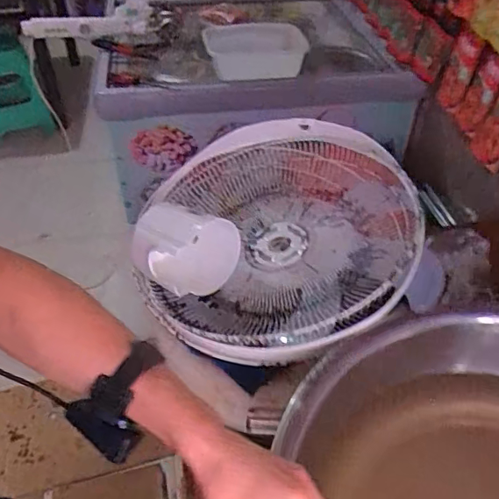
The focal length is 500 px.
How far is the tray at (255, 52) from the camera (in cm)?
155.3
